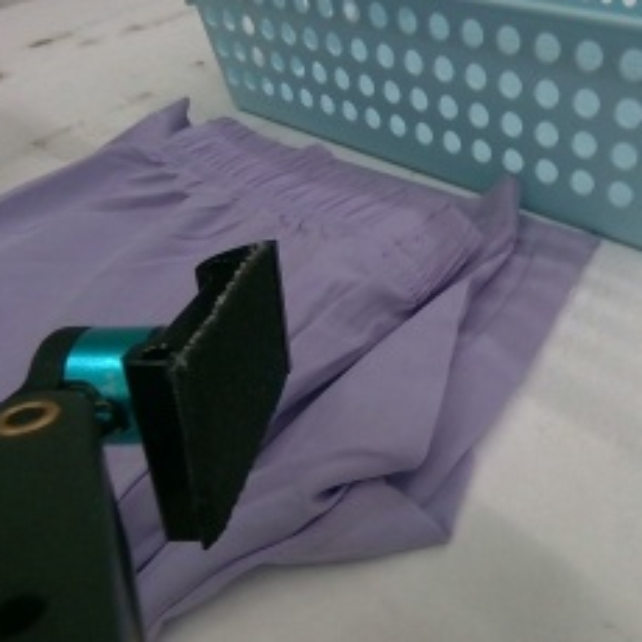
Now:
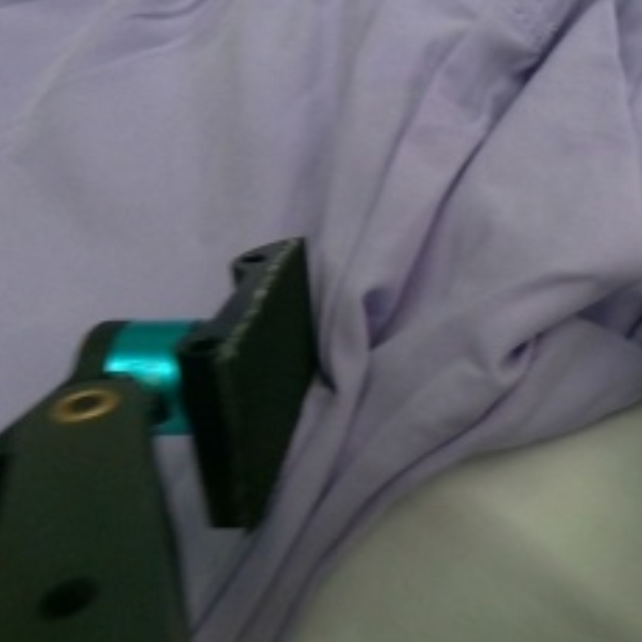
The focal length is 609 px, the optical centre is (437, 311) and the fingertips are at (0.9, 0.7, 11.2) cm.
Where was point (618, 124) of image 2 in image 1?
[441, 363]
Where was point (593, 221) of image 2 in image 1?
[400, 420]
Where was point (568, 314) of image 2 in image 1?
[375, 478]
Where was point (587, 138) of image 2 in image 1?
[418, 368]
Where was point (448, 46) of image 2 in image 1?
[346, 287]
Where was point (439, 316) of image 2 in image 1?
[287, 458]
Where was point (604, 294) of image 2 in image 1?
[397, 469]
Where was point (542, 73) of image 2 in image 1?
[414, 318]
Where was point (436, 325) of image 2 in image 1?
[283, 462]
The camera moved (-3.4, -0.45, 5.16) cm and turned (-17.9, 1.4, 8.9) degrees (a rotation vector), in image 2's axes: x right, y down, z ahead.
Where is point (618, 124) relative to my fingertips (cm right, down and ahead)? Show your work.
Same point in image 1: (441, 363)
Lens distortion: small
Without the rotation = (441, 363) rotated by (17.9, -1.4, -8.9) degrees = (419, 171)
Parallax in x = 419 - 618 = -199 px
Pixels from centre = 419 - 437 = -18 px
Depth = (focal length · move right - pixels from centre · move ahead) / parallax = (609 · (-3.4) - (-18) · 5.16) / (-199) = (-2070.6 - (-92.88)) / (-199) = -1977.72 / (-199) = 9.9 cm
Right of the camera = (x - centre x) · depth / focal length = (618 - 437) · 9.9 / 609 = 2.9 cm
Down from the camera = (y - centre y) · depth / focal length = (124 - 311) · 9.9 / 609 = -3.0 cm
From the fingertips = (right, down, depth) - fingertips = (2.9, -3.0, 9.9) - (0.9, 0.7, 11.2) = (2.0, -3.7, -1.3) cm
Between the fingers? no
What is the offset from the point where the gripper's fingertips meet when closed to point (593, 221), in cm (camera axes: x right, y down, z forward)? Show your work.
Same point in image 1: (400, 420)
Lens distortion: small
Without the rotation = (400, 420) rotated by (17.9, -1.4, -8.9) degrees = (388, 234)
Parallax in x = 388 - 593 = -205 px
Pixels from centre = 388 - 437 = -49 px
Depth = (focal length · move right - pixels from centre · move ahead) / parallax = (609 · (-3.4) - (-49) · 5.16) / (-205) = (-2070.6 - (-252.84)) / (-205) = -1817.76 / (-205) = 8.9 cm
Right of the camera = (x - centre x) · depth / focal length = (593 - 437) · 8.9 / 609 = 2.3 cm
Down from the camera = (y - centre y) · depth / focal length = (221 - 311) · 8.9 / 609 = -1.3 cm
From the fingertips = (right, down, depth) - fingertips = (2.3, -1.3, 8.9) - (0.9, 0.7, 11.2) = (1.4, -2.0, -2.3) cm
Between the fingers? no
